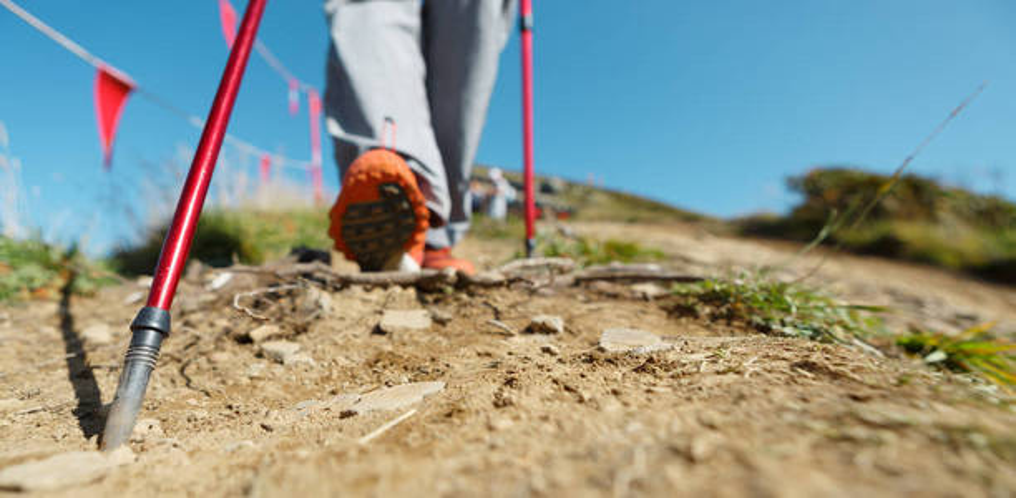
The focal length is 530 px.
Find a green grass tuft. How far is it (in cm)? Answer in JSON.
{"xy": [779, 309], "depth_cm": 50.3}
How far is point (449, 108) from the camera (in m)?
0.649
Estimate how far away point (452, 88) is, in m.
0.645
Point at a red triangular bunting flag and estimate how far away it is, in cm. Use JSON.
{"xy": [110, 107], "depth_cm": 113.6}
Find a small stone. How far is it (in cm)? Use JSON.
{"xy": [395, 397], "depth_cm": 32.8}
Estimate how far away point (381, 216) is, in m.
0.531
